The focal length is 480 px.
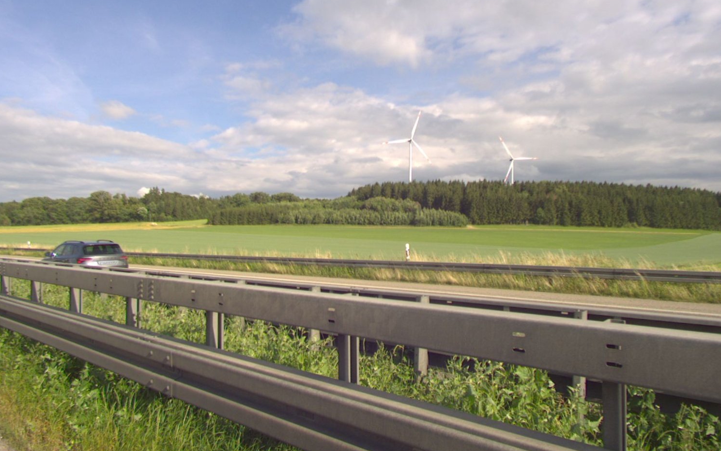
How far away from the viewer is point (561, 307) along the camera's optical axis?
11.1 m

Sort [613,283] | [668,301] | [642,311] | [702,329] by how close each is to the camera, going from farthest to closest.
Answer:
[613,283]
[668,301]
[642,311]
[702,329]

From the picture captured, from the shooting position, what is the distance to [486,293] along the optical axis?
14377mm

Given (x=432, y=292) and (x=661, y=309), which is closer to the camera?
(x=661, y=309)

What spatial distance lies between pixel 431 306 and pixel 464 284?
5.17 meters

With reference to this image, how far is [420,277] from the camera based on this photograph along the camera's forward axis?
1787 cm

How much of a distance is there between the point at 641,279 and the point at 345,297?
8203mm

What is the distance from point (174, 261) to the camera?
1425 centimetres

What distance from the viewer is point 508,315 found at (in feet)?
34.1

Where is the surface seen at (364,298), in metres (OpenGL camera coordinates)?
(0.11, -1.94, -13.21)

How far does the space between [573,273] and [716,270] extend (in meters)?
3.48

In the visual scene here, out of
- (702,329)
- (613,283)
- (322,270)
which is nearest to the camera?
(702,329)

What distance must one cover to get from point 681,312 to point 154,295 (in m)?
13.6

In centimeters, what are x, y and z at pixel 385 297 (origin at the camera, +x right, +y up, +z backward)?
(68, -193, -1330)

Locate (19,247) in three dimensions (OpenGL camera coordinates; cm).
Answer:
(-3612, -222, -5018)

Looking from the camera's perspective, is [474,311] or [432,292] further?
[432,292]

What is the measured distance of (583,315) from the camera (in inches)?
400

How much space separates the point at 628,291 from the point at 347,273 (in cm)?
1056

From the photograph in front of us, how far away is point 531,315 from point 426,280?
7559 mm

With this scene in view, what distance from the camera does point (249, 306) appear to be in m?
11.9

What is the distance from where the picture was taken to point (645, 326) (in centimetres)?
898

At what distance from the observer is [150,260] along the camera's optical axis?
44.3 ft

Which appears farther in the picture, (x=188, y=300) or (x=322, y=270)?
(x=322, y=270)
